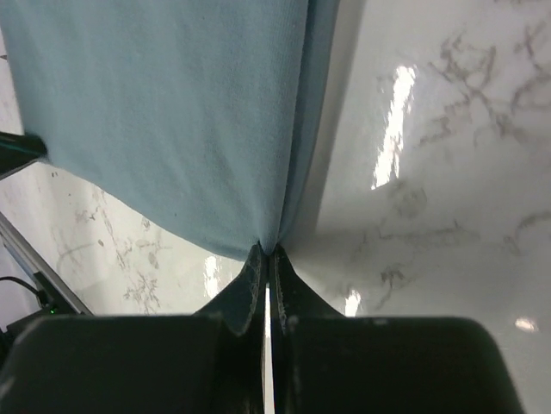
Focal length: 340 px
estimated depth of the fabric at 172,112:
0.16 meters
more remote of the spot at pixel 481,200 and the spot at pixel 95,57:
The spot at pixel 95,57
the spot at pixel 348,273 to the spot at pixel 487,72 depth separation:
0.05 meters
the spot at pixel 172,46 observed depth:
0.14 meters
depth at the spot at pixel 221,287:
0.20 meters
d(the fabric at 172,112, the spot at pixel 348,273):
0.11 meters
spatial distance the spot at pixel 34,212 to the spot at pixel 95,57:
0.33 meters
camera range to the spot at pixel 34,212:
0.43 meters
